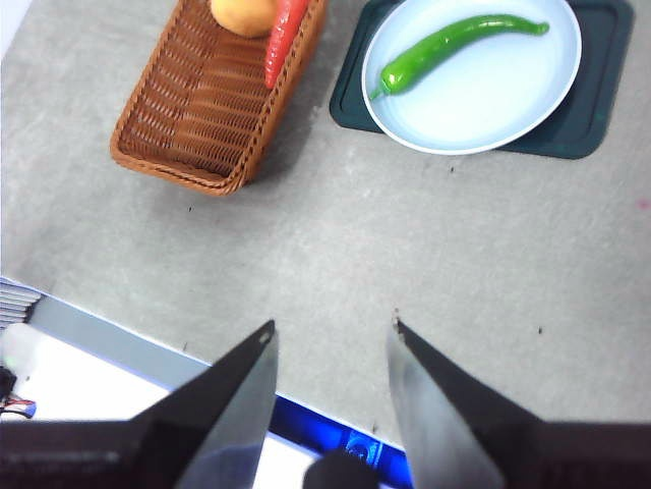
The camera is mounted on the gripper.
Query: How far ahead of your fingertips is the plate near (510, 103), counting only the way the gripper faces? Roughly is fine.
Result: 14 in
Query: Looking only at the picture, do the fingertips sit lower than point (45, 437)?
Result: no
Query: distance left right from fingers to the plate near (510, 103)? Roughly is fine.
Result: right by 7 in
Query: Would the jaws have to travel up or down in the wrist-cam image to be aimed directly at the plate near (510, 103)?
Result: up
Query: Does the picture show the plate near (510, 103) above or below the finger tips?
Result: above
